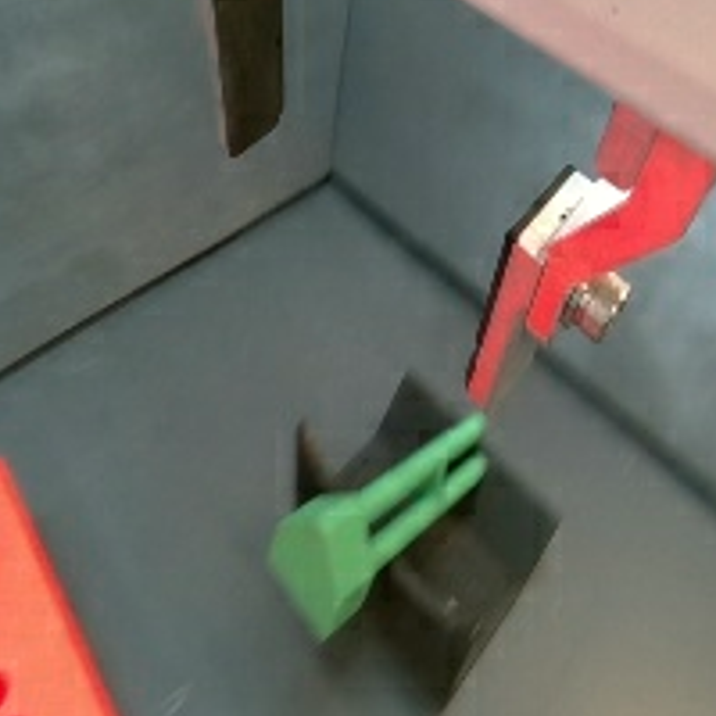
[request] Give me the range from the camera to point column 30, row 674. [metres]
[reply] Somewhere near 0.245 metres.
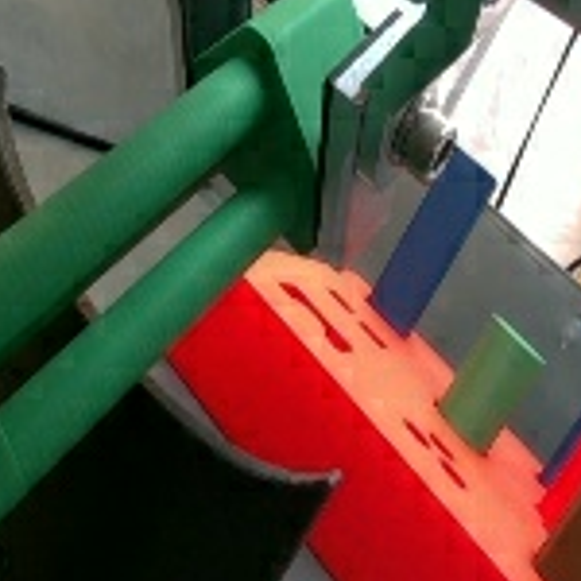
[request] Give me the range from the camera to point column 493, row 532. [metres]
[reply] Somewhere near 0.254 metres.
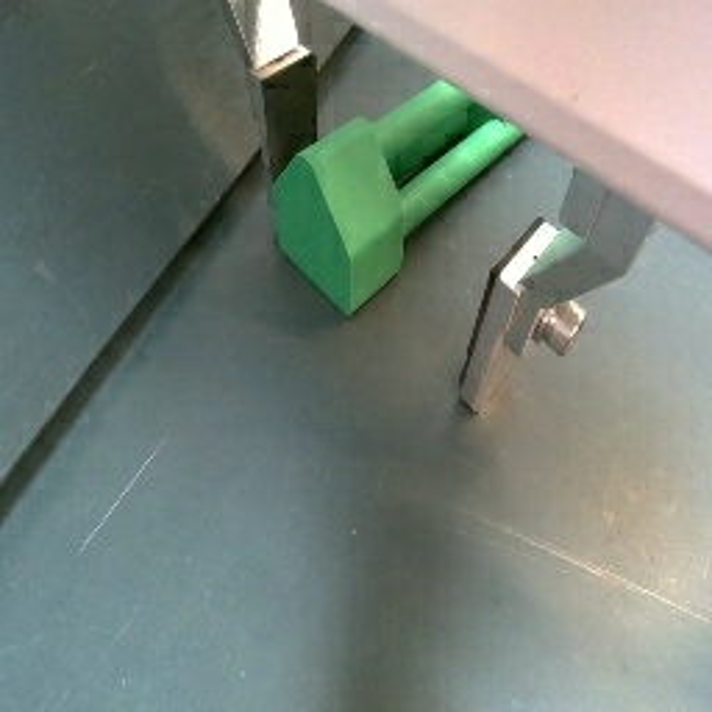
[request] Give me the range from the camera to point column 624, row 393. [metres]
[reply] Somewhere near 0.131 metres.
